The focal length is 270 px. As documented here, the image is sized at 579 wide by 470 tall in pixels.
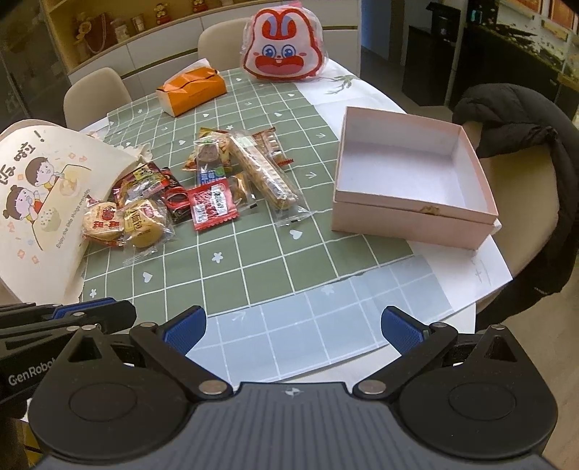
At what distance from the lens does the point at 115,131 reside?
0.579 m

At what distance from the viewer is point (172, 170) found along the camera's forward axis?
430 millimetres

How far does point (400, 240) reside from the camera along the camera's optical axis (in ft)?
1.021

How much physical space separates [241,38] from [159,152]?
986mm

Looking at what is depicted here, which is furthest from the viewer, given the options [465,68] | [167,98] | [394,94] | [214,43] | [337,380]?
[394,94]

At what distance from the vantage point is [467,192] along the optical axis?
1.076ft

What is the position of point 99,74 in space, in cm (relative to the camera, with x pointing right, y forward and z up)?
(-98.6, 90.6, 86.7)

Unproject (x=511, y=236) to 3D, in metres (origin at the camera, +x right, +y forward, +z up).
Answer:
(0.550, 0.512, 0.017)

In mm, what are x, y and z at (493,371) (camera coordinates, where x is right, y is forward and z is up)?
(53, 50, -34)

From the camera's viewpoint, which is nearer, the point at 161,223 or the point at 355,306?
the point at 355,306

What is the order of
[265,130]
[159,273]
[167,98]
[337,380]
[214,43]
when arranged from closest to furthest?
[337,380] < [159,273] < [265,130] < [167,98] < [214,43]

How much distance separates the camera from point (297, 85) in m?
0.585

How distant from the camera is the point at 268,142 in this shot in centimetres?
40.7

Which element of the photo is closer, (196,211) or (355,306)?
(355,306)

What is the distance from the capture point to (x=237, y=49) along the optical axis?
1042 millimetres

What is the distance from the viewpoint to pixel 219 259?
31.9cm

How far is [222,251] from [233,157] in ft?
0.480

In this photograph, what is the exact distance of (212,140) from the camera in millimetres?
394

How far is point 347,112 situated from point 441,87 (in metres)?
2.273

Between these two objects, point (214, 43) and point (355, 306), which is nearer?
point (355, 306)

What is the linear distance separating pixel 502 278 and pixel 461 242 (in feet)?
0.274

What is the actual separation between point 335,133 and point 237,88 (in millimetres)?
339

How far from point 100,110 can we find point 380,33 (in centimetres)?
310.0
